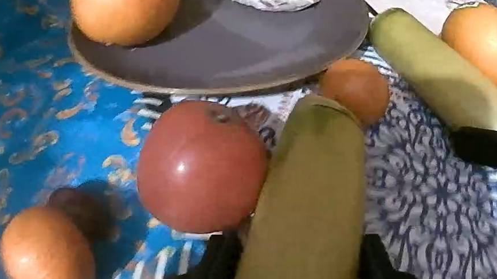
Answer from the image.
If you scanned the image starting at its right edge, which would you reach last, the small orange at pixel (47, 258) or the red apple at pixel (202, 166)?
the small orange

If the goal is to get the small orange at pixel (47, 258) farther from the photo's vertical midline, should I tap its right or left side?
right

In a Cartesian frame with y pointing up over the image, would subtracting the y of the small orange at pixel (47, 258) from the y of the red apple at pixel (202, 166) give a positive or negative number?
positive

